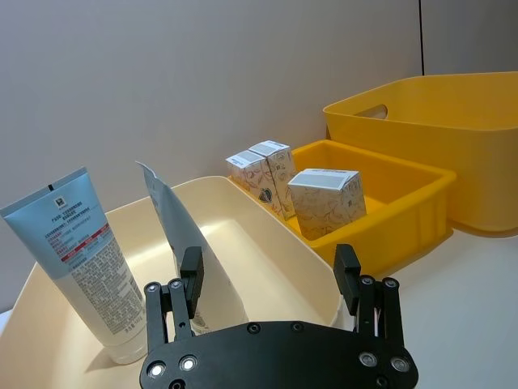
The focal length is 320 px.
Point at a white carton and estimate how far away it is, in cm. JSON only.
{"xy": [328, 196], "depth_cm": 28.7}
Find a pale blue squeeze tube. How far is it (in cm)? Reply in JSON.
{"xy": [60, 222], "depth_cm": 24.9}
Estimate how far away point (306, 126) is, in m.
0.52
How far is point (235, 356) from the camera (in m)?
0.11
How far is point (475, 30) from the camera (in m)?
0.57
